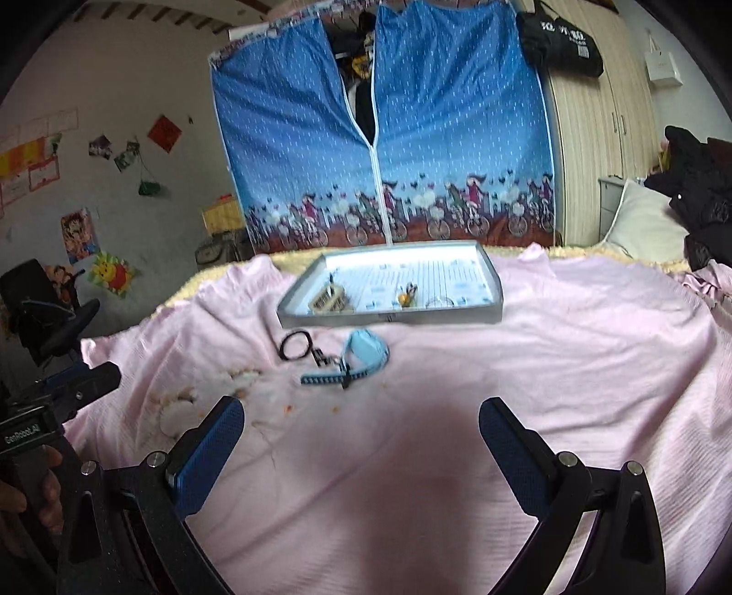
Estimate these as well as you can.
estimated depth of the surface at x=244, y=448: 21.7cm
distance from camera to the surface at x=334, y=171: 110.3cm
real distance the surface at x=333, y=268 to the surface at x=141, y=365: 44.4cm
